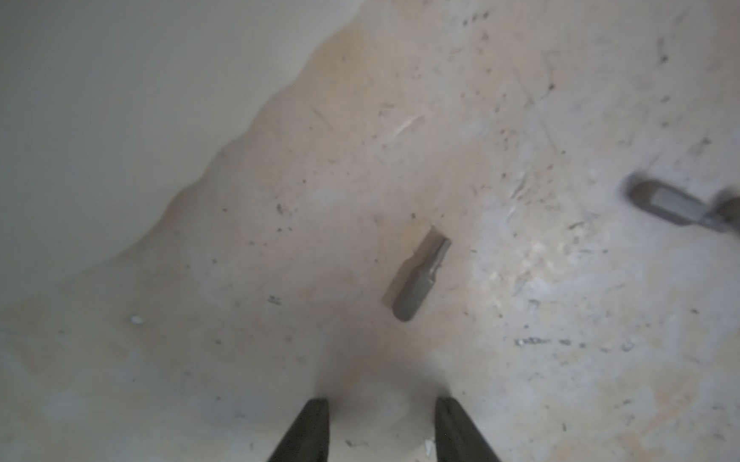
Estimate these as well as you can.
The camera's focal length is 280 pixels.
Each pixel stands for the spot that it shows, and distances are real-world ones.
The vector from the point at (689, 128) to the point at (444, 165) has a length of 57 mm.
From the viewpoint of this photo, the point at (348, 269) is 79 mm away.
Ranking the point at (444, 165) and the point at (256, 436) by depth, the farther comes out as the point at (256, 436).
Looking through the camera, the point at (135, 363) is about 90 mm away.
Between the point at (256, 436) and the point at (427, 8), the distance is 127 mm.
The distance of the point at (501, 271) from the point at (135, 363) is about 115 mm.
The camera is separated from the point at (427, 8) by 64 mm.
The image puts the point at (689, 128) at a depth of 68 mm.
